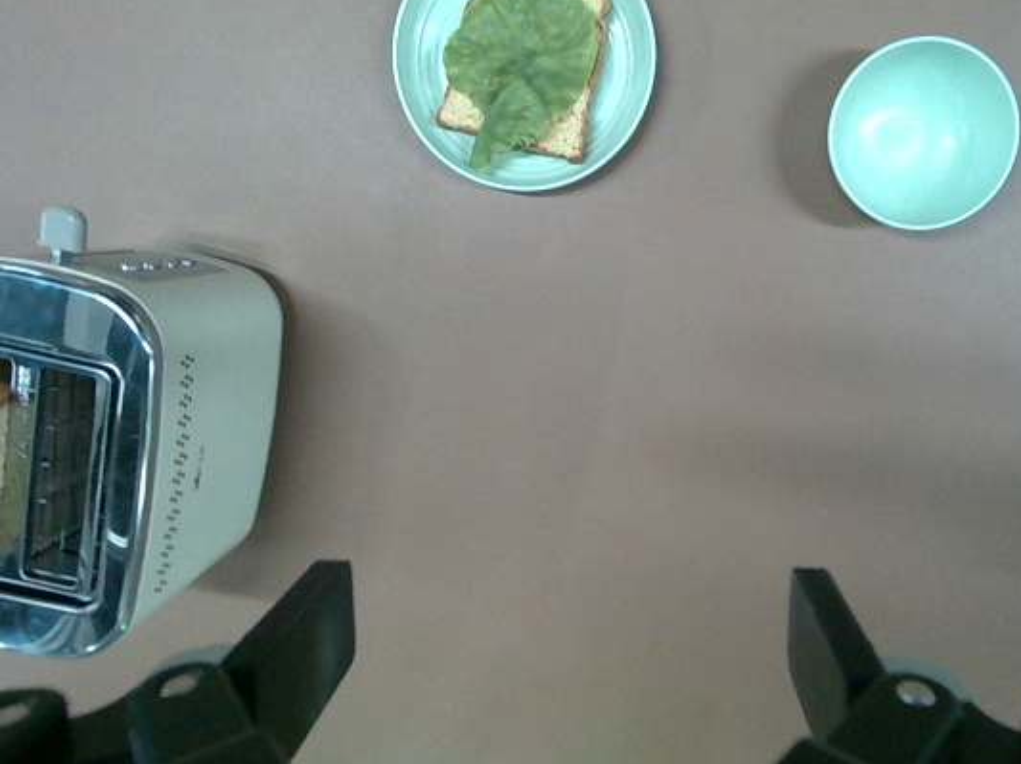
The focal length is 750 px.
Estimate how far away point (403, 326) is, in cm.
61.4
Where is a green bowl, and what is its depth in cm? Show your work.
Position in the image: (926, 123)
Edges: (923, 37), (923, 228)
Apparent span = 228 - 37 = 191 px
True span: about 13.5 cm
Depth = focal length * true span / apparent span = 750 * 13.5 / 191 = 53.0 cm
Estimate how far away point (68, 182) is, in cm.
60.6
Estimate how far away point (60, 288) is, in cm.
43.4
